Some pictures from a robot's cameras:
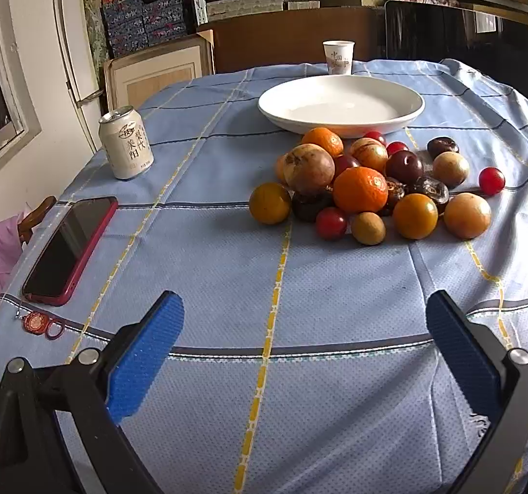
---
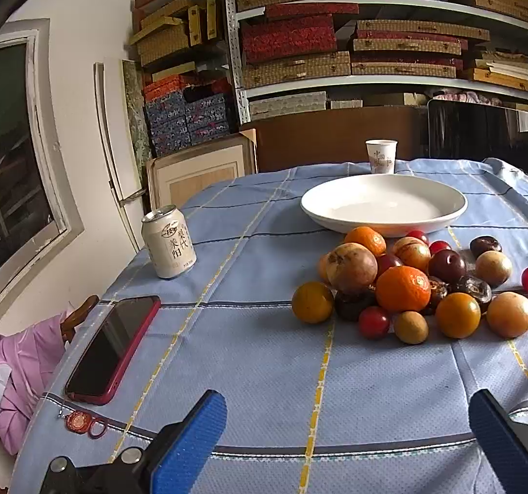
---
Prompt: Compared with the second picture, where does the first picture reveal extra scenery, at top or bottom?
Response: bottom

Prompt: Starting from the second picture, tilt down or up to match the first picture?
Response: down

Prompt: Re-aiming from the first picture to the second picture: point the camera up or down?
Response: up

